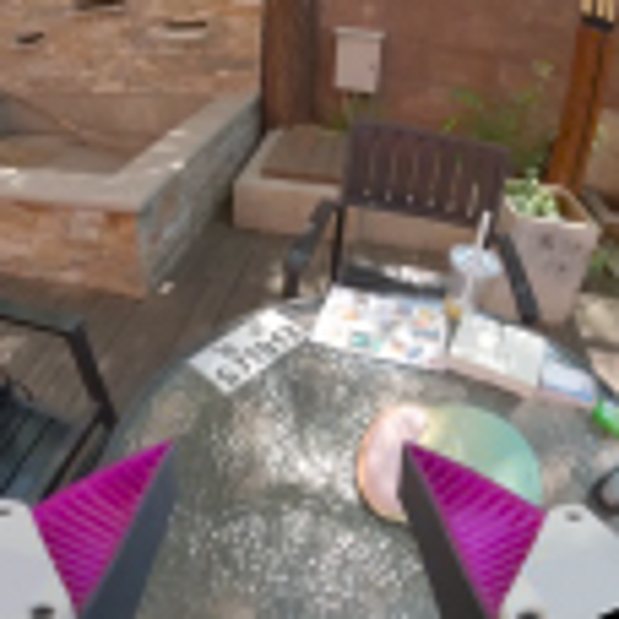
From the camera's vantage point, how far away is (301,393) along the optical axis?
2.133 feet

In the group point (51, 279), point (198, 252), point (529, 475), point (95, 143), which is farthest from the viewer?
point (95, 143)

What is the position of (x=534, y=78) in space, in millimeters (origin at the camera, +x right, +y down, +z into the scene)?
(1707, -1678, 2946)

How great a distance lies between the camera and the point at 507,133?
10.116 ft

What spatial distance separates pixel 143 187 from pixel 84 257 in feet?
1.39

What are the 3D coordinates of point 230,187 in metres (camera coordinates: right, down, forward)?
(-0.479, -0.744, 2.811)

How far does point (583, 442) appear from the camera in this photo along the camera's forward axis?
1.953 feet

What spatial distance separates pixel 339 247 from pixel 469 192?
440 mm

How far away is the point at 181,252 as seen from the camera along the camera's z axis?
7.355 feet

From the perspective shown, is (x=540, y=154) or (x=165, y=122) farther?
(x=165, y=122)

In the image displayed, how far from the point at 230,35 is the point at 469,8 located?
1.72 metres

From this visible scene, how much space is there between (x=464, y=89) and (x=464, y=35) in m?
0.42

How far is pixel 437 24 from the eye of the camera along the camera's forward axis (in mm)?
2843

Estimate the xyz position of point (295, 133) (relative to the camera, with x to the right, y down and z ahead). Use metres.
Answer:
(-0.084, -1.179, 3.035)

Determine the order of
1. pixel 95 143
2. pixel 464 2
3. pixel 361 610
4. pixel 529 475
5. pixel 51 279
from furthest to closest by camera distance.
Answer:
pixel 95 143 → pixel 464 2 → pixel 51 279 → pixel 529 475 → pixel 361 610

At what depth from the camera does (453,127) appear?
3211 mm

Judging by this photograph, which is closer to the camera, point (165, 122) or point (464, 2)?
point (464, 2)

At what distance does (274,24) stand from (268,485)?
9.961 feet

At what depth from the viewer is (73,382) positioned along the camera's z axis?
1535 mm

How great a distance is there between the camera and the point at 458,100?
3164 millimetres

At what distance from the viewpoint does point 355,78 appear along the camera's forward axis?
3062 millimetres

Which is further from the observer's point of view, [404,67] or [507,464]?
[404,67]

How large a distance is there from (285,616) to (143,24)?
11.921 feet
